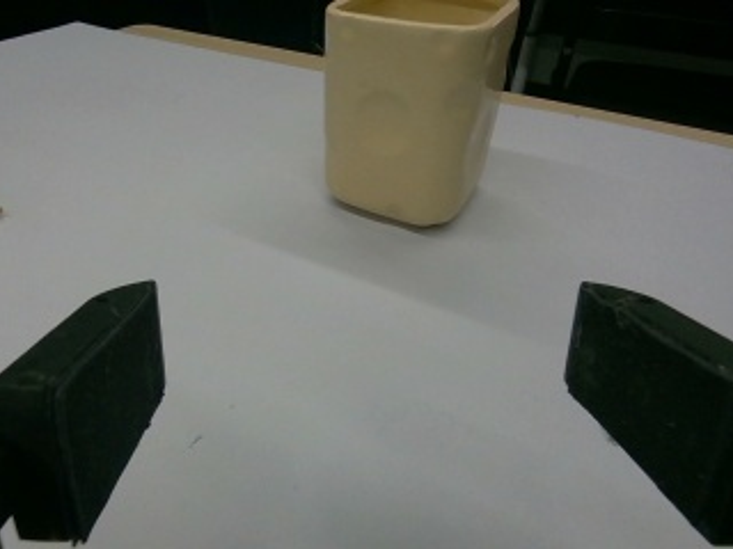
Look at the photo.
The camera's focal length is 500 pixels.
Is the spot at pixel <571, 479> out past 11 centimetres from the camera? Answer yes or no.
yes

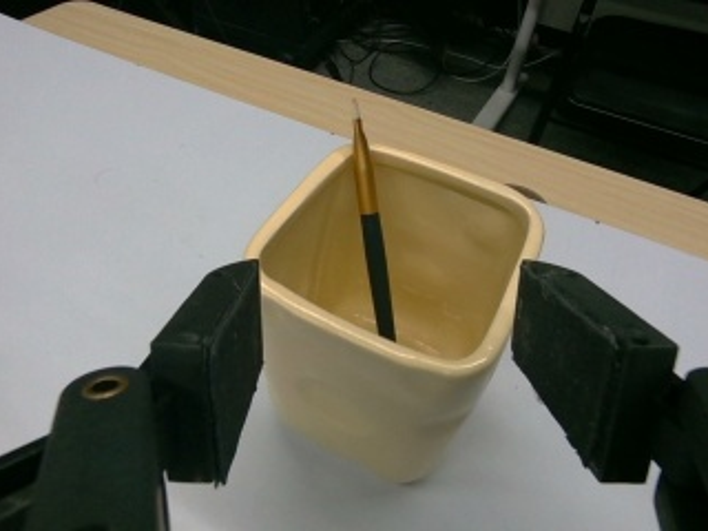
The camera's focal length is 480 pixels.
Is the spot at pixel <264, 454> out past 36 centimetres from the camera? Answer yes or no.
no

